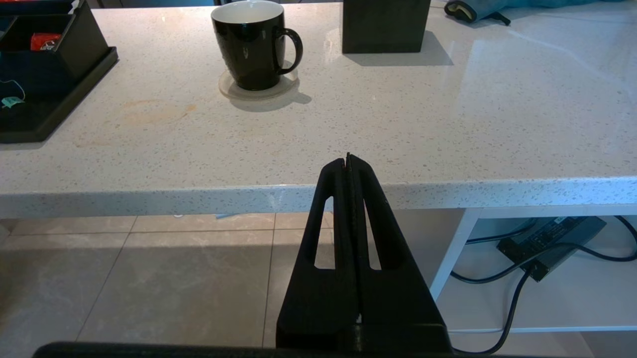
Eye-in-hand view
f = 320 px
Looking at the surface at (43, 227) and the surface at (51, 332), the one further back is the surface at (43, 227).
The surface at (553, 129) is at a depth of 34 centimetres.
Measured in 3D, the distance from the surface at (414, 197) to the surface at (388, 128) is 9 centimetres.
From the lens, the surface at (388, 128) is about 35 centimetres away.
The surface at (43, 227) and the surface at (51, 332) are 48 centimetres apart.
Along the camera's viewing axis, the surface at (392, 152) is 32 centimetres out.
